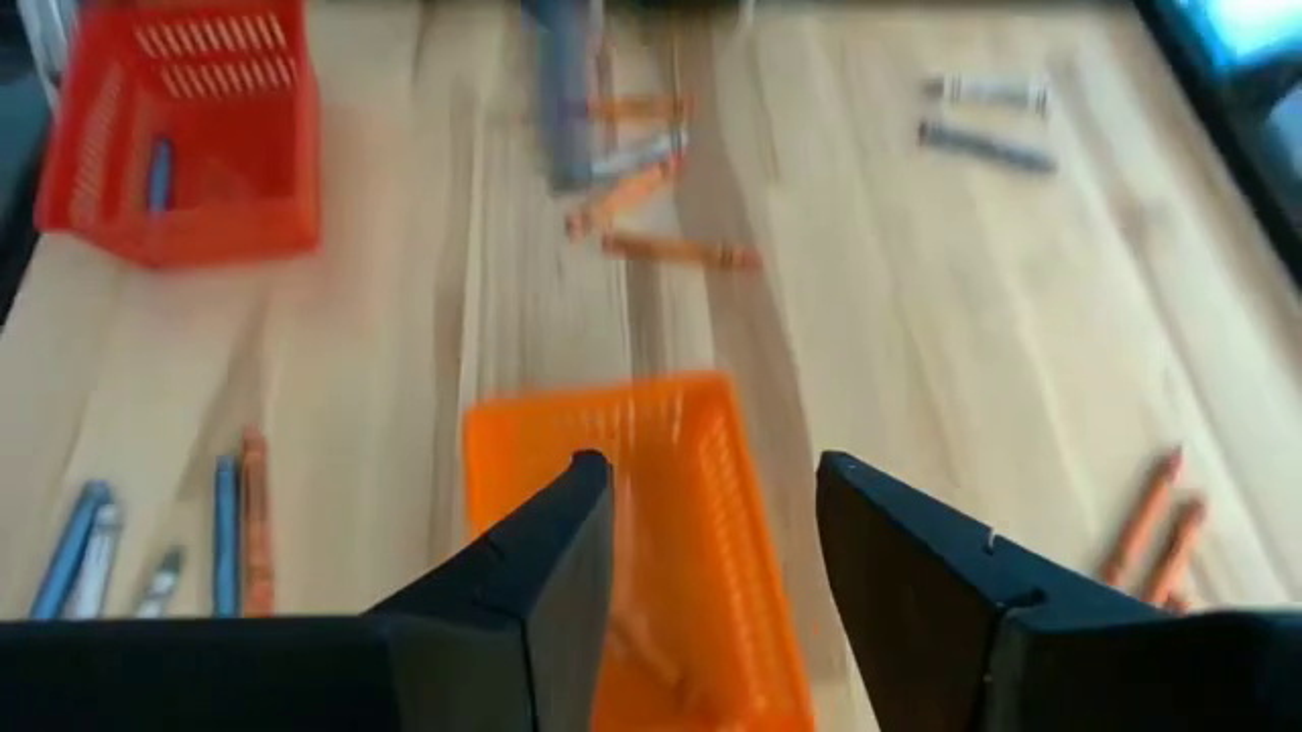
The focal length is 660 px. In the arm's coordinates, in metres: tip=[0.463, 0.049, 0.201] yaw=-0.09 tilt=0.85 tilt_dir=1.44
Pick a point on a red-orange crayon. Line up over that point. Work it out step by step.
Red-orange crayon: at (647, 655)
Going straight down, the gripper lands at: (667, 628)
Offset right in the image ~ -0.008 m
Offset up in the image ~ -0.012 m
Image right, in the arm's axes = (cos(yaw), sin(yaw)) = (cos(-0.09), sin(-0.09)) = (0.996, -0.090)
Image up, in the arm's axes = (-sin(yaw), cos(yaw)) = (0.090, 0.996)
Move = offset right * image right + offset up * image up = -0.008 * (0.996, -0.090) + (-0.012) * (0.090, 0.996) = (-0.009, -0.011) m
New position = tip + move = (0.463, 0.049) + (-0.009, -0.011) = (0.454, 0.038) m
Distance to move = sqrt((-0.009)**2 + (-0.011)**2) = 0.014 m
Lined up to begin with (within 0.02 m)? 0.014 < 0.02, so yes
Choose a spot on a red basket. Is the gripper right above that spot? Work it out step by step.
Red basket: at (186, 123)
Going straight down, the gripper lands at: (667, 628)
Offset right in the image ~ -0.291 m
Offset up in the image ~ 0.277 m
Image right, in the arm's axes = (cos(yaw), sin(yaw)) = (cos(-0.09), sin(-0.09)) = (0.996, -0.090)
Image up, in the arm's axes = (-sin(yaw), cos(yaw)) = (0.090, 0.996)
Move = offset right * image right + offset up * image up = -0.291 * (0.996, -0.090) + 0.277 * (0.090, 0.996) = (-0.265, 0.302) m
New position = tip + move = (0.463, 0.049) + (-0.265, 0.302) = (0.198, 0.351) m
Distance to move = sqrt((-0.265)**2 + 0.302**2) = 0.402 m
Lined up (within 0.02 m)? 0.402 >= 0.02, so no
